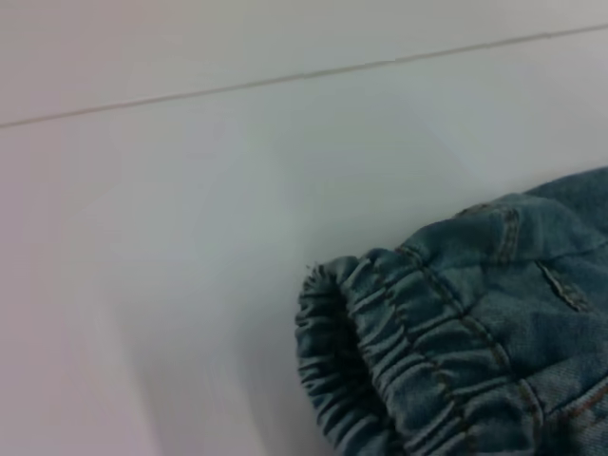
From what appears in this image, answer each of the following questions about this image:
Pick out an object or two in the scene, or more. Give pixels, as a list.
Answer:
- waistband (380, 352)

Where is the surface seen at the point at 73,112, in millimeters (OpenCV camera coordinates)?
(-122, -64, 317)

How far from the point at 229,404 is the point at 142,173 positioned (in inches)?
5.09

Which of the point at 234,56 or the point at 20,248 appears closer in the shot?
the point at 20,248

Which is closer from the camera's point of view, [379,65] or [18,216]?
[18,216]

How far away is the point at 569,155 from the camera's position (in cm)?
34.1

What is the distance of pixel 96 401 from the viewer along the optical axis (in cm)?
22.7

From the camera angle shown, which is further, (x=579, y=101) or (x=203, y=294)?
(x=579, y=101)

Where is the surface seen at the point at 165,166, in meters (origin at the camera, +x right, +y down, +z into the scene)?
(-0.068, -0.033, 0.301)

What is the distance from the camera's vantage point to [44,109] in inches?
12.36

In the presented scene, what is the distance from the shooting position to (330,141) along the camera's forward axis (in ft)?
1.07

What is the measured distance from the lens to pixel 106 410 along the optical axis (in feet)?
0.74

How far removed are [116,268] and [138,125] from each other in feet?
0.30

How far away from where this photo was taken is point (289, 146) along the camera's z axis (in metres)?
0.32

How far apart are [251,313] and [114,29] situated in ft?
0.70

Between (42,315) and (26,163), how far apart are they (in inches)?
3.47

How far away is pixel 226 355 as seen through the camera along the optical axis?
243mm

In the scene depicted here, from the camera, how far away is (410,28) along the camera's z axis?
0.40 metres
